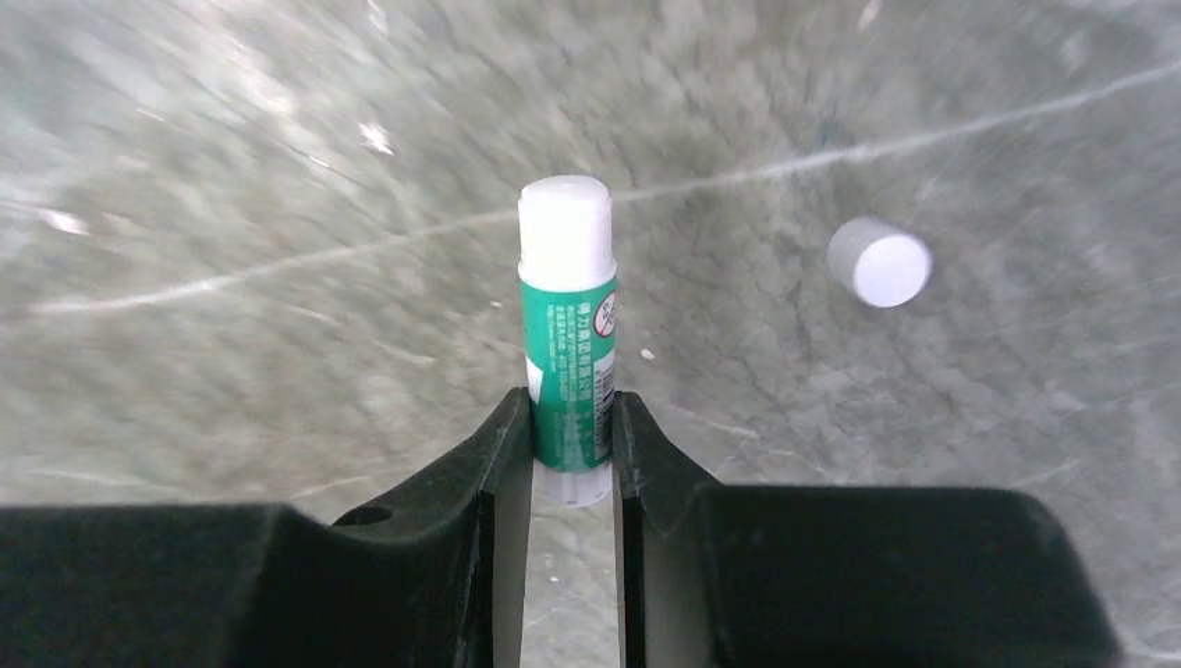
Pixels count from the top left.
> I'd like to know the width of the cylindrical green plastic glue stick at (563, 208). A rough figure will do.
2 cm
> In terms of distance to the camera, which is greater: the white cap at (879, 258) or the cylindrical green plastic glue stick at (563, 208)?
the white cap
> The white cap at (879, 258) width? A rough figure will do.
3 cm
